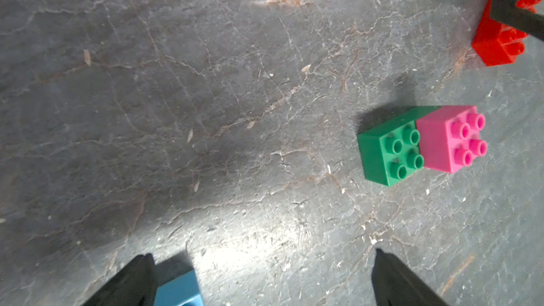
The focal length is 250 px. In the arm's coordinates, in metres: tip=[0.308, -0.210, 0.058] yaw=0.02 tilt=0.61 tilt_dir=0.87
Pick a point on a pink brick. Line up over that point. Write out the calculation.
Pink brick: at (451, 145)
Spot straight below the gripper: (226, 229)
Error right in the picture ≈ 0.127 m
Error up in the picture ≈ 0.041 m
Picture right, in the arm's axes = (cos(yaw), sin(yaw)) = (cos(0.02), sin(0.02)) = (1.000, 0.020)
Picture up, in the arm's axes = (-sin(yaw), cos(yaw)) = (-0.020, 1.000)
Move = error right * picture right + error up * picture up = 0.127 * (1.000, 0.020) + 0.041 * (-0.020, 1.000) = (0.126, 0.044) m
Goal = tip + move = (0.308, -0.210) + (0.126, 0.044) = (0.434, -0.166) m
Length of the move = sqrt(0.126^2 + 0.044^2) = 0.133 m
Already lined up (within 0.02 m)? 0.133 >= 0.02, so no
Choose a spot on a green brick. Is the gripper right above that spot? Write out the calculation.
Green brick: at (389, 165)
Spot straight below the gripper: (226, 229)
Error right in the picture ≈ 0.099 m
Error up in the picture ≈ 0.029 m
Picture right, in the arm's axes = (cos(yaw), sin(yaw)) = (cos(0.02), sin(0.02)) = (1.000, 0.020)
Picture up, in the arm's axes = (-sin(yaw), cos(yaw)) = (-0.020, 1.000)
Move = error right * picture right + error up * picture up = 0.099 * (1.000, 0.020) + 0.029 * (-0.020, 1.000) = (0.098, 0.031) m
Goal = tip + move = (0.308, -0.210) + (0.098, 0.031) = (0.406, -0.179) m
Length of the move = sqrt(0.098^2 + 0.031^2) = 0.103 m
Lined up (within 0.02 m)? 0.103 >= 0.02, so no
